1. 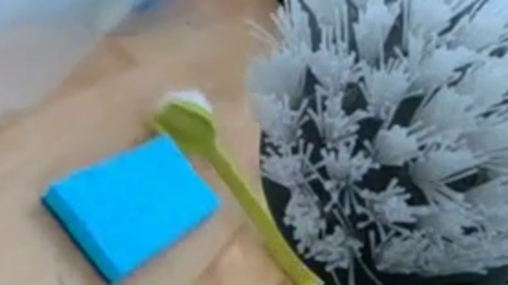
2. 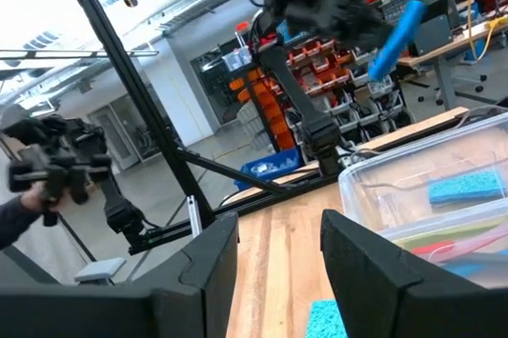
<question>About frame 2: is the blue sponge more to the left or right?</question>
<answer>right</answer>
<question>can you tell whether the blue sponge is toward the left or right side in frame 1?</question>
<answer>left</answer>
